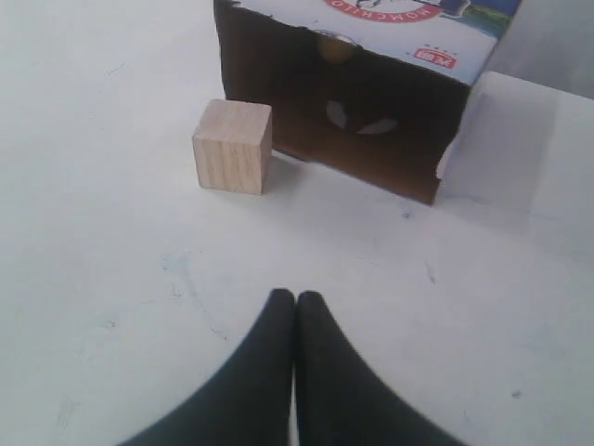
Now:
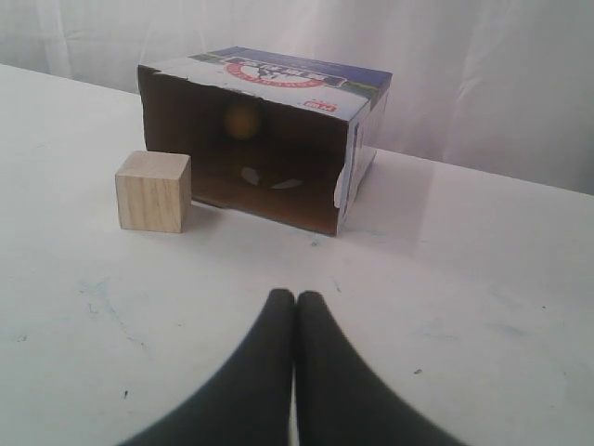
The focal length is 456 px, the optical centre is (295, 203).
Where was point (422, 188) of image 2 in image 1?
[541, 133]
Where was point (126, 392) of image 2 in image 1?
hidden
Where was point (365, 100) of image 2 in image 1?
[493, 42]
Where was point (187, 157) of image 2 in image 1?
[269, 109]
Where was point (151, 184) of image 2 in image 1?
[231, 148]
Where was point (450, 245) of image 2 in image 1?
[570, 223]
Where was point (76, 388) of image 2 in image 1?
[165, 387]
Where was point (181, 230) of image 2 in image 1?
[261, 192]
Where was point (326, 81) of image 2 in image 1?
[443, 6]
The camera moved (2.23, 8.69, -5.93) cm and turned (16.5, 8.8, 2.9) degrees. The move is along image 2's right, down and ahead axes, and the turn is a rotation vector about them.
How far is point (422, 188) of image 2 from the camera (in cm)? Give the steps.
In image 1: (541, 133)
Lens distortion: small
Without the rotation = (541, 133) rotated by (-16.5, -8.8, -2.9) degrees = (455, 256)
Disparity in y = 256 − 188 = 68 px
Pixels from centre = 256 − 203 = 53 px
Depth = (focal length × move down − pixels from centre × move ahead) ÷ disparity = (456 × 8.69 − 53 × (-5.93)) ÷ 68 = (3962.64 − (-314.29)) ÷ 68 = 4276.93 ÷ 68 = 62.9 cm
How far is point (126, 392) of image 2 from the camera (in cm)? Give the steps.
In image 1: hidden, so can't triangulate
Depth ≈ 30.6 cm
